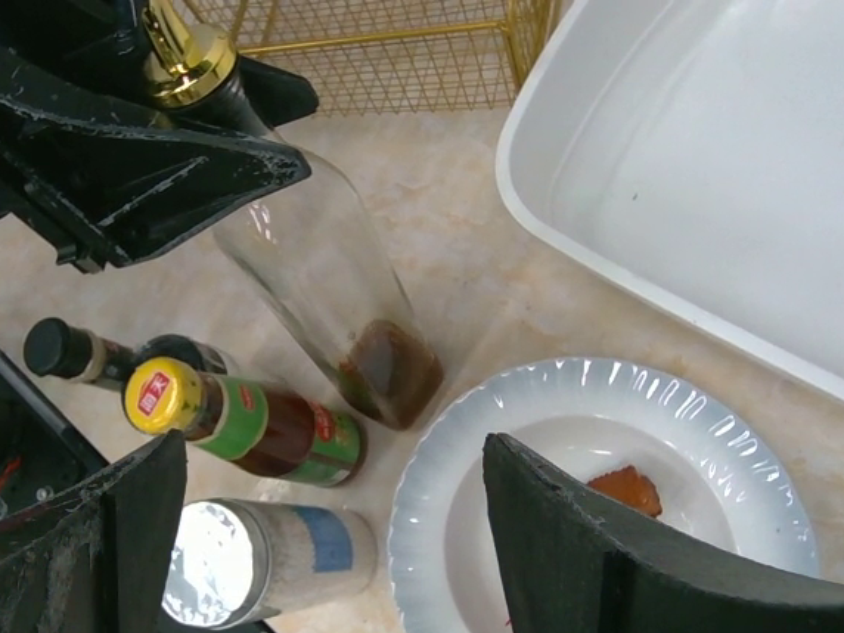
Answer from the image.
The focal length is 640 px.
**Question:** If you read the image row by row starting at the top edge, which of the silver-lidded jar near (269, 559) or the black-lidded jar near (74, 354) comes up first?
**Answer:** The black-lidded jar.

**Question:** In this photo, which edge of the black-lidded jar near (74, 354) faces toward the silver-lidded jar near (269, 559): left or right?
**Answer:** Right.

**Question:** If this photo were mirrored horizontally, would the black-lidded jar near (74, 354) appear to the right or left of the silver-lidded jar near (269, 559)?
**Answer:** Right.

